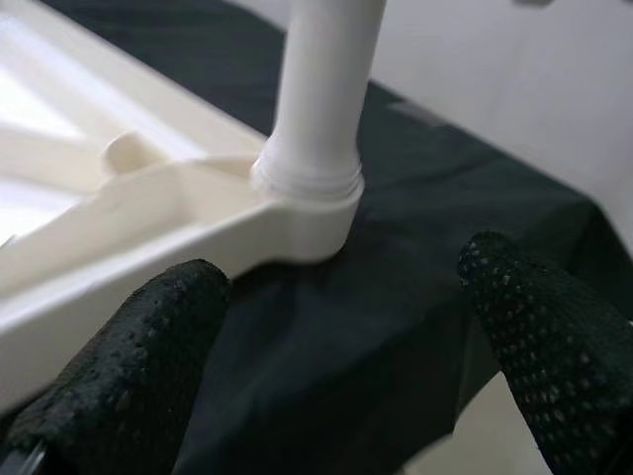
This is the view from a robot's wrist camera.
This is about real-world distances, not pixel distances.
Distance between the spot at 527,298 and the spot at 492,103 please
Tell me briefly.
Best guess: 0.434 m.
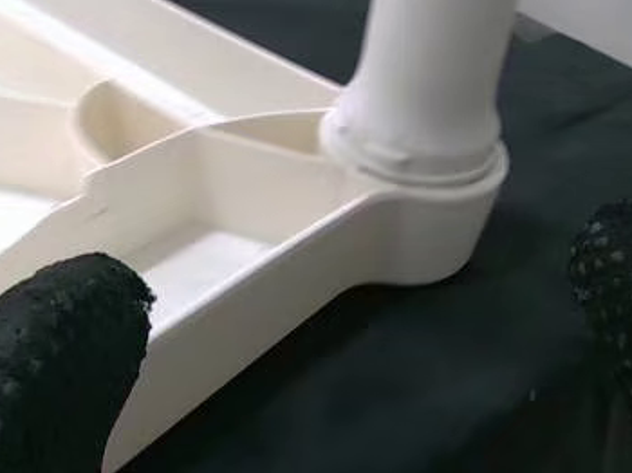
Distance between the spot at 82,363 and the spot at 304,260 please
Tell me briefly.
Best guess: 0.098 m.
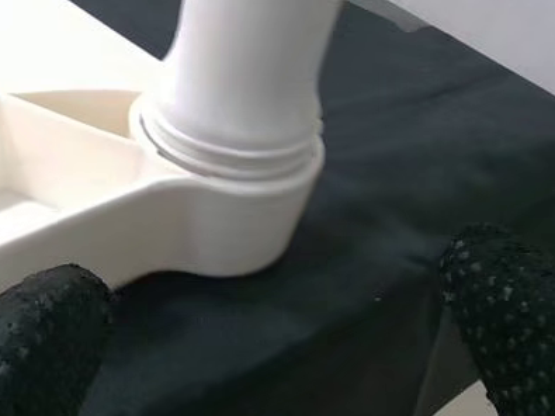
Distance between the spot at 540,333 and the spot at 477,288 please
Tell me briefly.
Best guess: 0.014 m.
